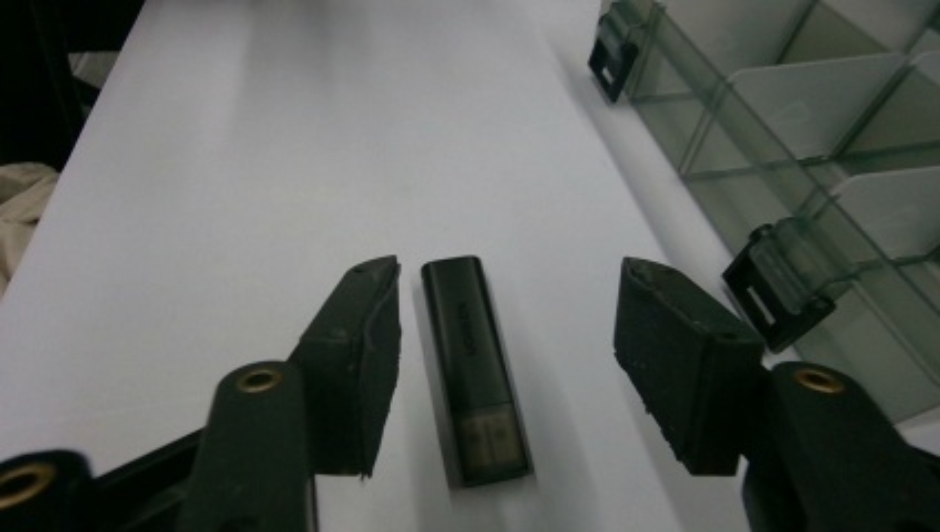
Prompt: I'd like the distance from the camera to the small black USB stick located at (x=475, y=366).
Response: It's roughly 12.4 cm from the lens.

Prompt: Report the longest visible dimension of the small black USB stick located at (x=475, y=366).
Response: It's about 6.2 cm long.

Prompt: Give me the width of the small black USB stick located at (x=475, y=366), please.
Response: Best guess: 1.5 cm.

